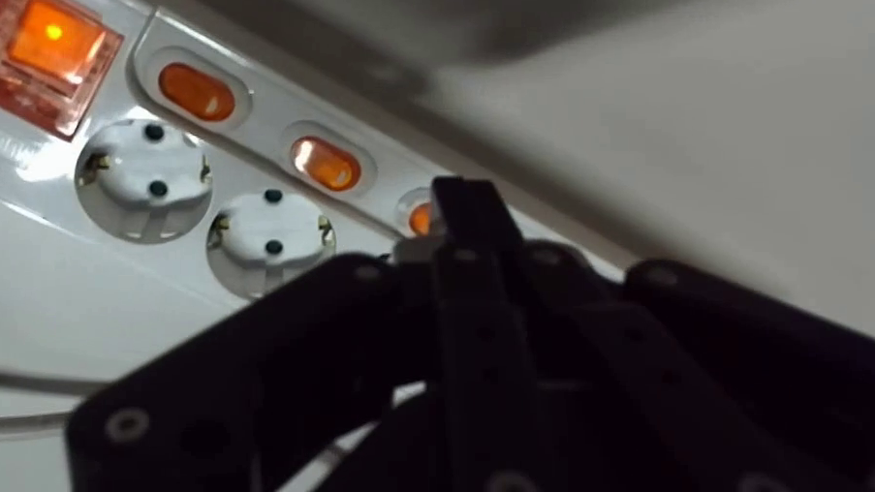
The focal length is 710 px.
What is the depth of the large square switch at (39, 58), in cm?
20.1
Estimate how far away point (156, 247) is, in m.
0.217
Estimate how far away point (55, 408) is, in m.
0.277
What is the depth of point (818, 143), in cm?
25.2
